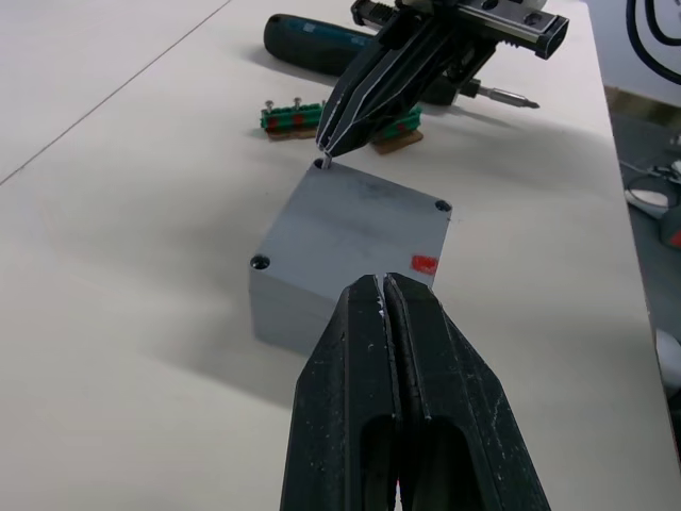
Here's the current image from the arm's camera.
Work out how much farther the electric screwdriver @ (310,36) lies from the camera than the grey box @ (285,310) does.
163 mm
Check whether the distance from the camera to pixel (349,89) is below 320 mm. True or false?
true
How far is the grey box @ (285,310) located from the electric screwdriver @ (310,36)?
258 mm
What depth does the camera see pixel (269,336) at?
194 mm
How far does pixel (299,42) lie from the point of view of this shot?
336 mm
distance camera pixel (284,274)
159 mm
Which of these two is further from the camera: pixel (239,386), pixel (55,167)?
pixel (55,167)
Can you tell how far pixel (615,200) is from the camera?
313 mm
